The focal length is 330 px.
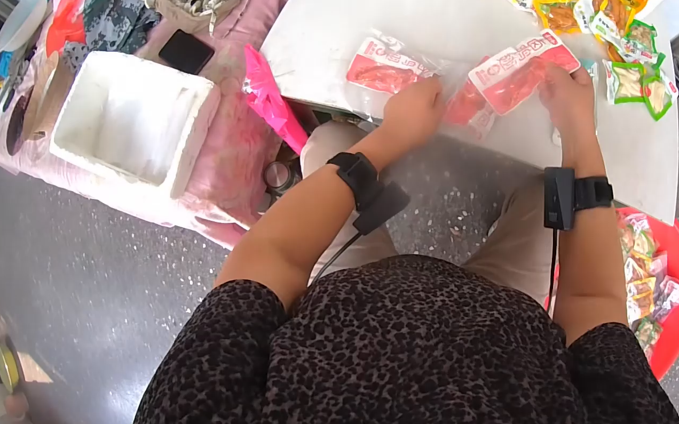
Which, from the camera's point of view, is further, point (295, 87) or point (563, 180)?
point (295, 87)

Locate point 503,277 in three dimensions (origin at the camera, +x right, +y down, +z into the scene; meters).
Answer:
(0.250, 0.101, 0.450)

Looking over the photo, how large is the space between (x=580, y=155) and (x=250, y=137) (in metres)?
0.583

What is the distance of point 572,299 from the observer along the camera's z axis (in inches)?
11.02

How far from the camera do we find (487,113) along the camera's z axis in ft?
1.374

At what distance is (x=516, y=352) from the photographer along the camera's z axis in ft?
0.597

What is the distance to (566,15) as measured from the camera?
405 millimetres

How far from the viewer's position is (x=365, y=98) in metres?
0.455

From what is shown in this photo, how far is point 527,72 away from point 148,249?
1.194 metres

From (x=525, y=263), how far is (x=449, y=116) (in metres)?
0.250

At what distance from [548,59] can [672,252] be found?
906mm

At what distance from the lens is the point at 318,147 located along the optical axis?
0.490m

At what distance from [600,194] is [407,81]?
0.300 meters

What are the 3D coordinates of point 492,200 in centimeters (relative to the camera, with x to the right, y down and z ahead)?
(44.3, -3.8, 87.9)

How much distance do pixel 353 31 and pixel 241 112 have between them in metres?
0.257

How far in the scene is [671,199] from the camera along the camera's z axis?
1.166 ft

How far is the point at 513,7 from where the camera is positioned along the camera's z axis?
0.438 metres

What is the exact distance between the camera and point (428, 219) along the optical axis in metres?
0.882

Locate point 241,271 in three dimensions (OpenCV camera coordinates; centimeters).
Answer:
(-9.2, 5.3, 29.1)
